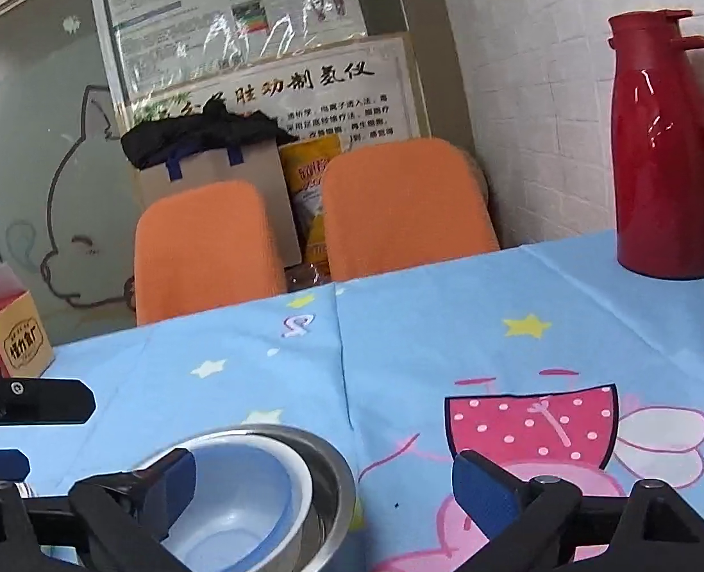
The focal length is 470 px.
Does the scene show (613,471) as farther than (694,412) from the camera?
No

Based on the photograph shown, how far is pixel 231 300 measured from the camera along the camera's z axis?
40.46 inches

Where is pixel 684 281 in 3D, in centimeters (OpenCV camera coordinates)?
(36.7, -1.5, 43.8)

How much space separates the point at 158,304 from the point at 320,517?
0.958 metres

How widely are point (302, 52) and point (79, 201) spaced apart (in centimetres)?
92.1

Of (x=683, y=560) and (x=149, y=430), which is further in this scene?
(x=149, y=430)

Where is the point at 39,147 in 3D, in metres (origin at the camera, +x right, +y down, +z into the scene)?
(-1.116, -0.536, 1.426)

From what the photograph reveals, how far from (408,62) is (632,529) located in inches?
59.76

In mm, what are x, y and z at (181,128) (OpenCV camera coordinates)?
(-481, -464, 1275)

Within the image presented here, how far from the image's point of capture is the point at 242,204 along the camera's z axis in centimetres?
102.9

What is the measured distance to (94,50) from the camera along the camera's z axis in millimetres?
1330

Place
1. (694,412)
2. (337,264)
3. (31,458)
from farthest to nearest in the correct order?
(337,264) → (31,458) → (694,412)

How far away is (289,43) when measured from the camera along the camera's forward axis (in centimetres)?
135.9

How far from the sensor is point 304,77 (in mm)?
1393

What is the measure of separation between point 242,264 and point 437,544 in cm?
87.1

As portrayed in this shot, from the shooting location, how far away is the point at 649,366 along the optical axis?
1.039 feet

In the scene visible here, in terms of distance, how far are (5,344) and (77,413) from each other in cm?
46.2

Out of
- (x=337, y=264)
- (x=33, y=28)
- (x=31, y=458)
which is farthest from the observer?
(x=33, y=28)

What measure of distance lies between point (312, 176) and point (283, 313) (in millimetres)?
898

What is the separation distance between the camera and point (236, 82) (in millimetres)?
1390

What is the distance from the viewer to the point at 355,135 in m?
1.460

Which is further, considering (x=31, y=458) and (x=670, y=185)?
(x=670, y=185)

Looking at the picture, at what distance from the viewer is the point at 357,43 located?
135.4 centimetres
